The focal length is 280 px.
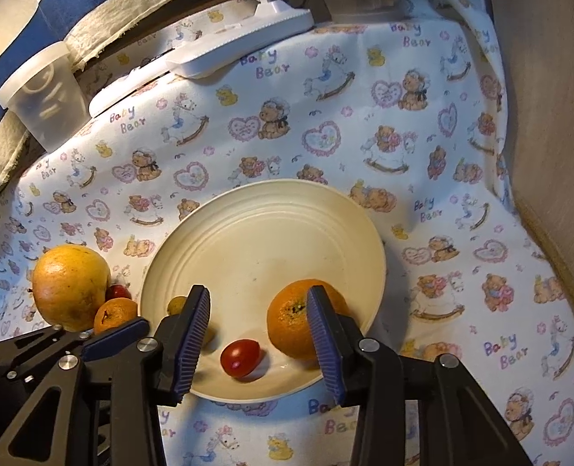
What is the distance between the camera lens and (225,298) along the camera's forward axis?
0.213 m

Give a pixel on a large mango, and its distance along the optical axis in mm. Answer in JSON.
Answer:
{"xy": [70, 287], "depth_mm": 176}

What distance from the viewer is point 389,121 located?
0.723 ft

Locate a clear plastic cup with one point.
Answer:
(42, 107)

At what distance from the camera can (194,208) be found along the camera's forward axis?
284 mm

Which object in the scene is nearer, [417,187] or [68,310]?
[68,310]

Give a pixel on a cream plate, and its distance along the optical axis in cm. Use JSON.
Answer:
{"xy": [258, 242], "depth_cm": 24.0}

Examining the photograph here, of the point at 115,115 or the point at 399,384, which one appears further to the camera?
the point at 115,115

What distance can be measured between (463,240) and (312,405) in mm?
195

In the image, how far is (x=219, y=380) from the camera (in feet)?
0.534

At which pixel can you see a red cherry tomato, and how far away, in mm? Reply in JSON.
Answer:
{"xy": [240, 357], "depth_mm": 159}

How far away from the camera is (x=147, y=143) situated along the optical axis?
0.221 metres

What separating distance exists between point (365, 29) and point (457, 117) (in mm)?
123

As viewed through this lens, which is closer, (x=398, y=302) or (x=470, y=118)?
(x=398, y=302)

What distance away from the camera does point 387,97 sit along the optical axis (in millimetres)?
211

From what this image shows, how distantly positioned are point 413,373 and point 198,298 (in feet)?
0.273

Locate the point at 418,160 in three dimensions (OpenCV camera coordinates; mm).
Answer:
(123, -65, 229)

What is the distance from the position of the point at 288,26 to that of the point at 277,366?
259 mm

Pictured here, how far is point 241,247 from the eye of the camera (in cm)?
24.1

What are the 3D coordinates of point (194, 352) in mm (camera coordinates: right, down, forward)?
(-31, 42, 85)

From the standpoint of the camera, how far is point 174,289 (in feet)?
0.746
